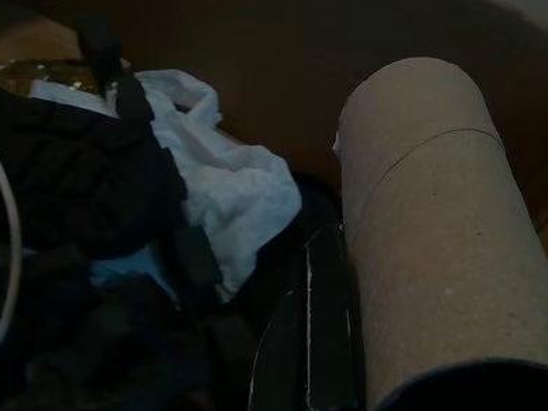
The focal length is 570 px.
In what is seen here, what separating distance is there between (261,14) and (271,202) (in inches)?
4.35

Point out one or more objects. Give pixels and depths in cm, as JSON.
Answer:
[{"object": "cardboard tube", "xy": [458, 260], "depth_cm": 7.1}]

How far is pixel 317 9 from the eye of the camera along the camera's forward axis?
301mm

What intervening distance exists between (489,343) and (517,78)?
0.253 meters

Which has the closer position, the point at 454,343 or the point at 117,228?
the point at 454,343

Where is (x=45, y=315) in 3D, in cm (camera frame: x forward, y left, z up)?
(21.4, 8.4, -4.0)

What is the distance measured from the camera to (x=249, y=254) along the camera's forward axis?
0.295 metres

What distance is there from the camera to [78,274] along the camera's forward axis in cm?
21.9

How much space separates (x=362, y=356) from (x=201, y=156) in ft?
0.869

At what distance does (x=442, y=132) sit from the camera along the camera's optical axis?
94 mm

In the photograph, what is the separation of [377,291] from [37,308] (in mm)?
173

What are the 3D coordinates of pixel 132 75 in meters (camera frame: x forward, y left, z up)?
(0.334, 0.085, 0.079)

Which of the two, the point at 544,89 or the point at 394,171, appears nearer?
the point at 394,171

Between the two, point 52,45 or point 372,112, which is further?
point 52,45

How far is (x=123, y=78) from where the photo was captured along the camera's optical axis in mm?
330

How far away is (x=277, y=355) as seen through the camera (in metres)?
0.072

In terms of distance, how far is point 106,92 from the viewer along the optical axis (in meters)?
0.321

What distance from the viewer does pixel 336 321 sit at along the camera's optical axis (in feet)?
0.244
